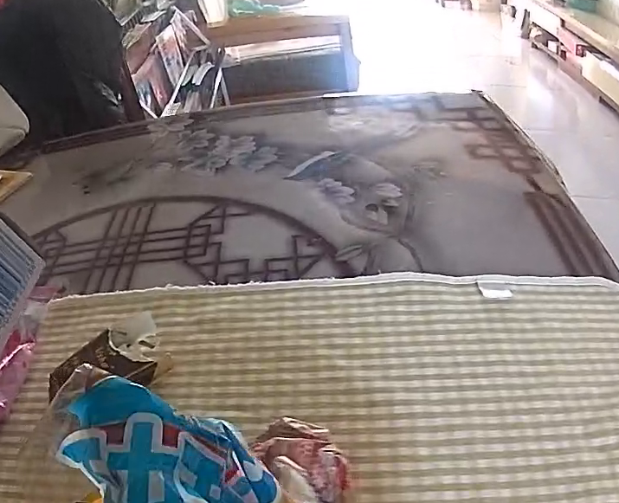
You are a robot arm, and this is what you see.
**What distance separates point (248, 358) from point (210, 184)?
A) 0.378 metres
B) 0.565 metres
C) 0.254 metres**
C

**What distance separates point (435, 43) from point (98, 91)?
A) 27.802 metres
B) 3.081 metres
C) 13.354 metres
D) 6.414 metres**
B

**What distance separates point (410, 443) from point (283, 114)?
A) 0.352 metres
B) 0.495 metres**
B

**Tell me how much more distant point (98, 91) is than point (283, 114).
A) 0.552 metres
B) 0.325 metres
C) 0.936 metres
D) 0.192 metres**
D

